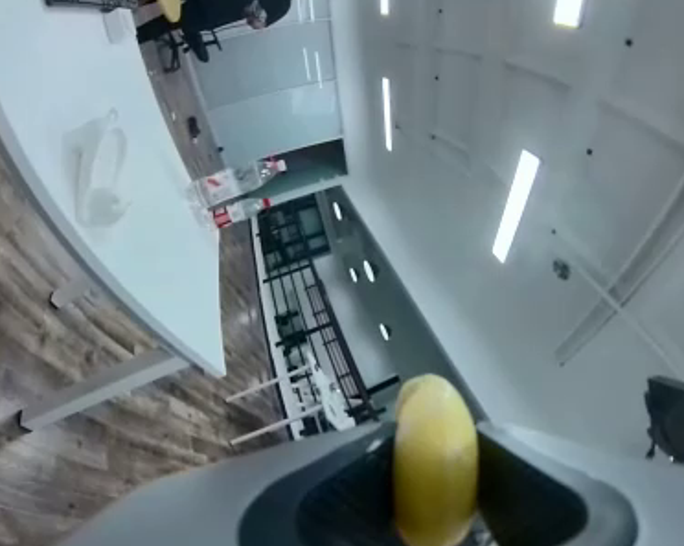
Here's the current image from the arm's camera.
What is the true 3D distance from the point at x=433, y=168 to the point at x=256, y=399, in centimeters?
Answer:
450.8 cm
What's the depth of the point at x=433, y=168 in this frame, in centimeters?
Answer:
471.4 cm
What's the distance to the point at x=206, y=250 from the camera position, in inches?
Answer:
33.6 in
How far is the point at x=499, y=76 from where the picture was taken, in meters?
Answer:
2.528 m
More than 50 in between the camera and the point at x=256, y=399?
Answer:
yes
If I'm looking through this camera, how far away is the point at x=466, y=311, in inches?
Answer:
142.3 in
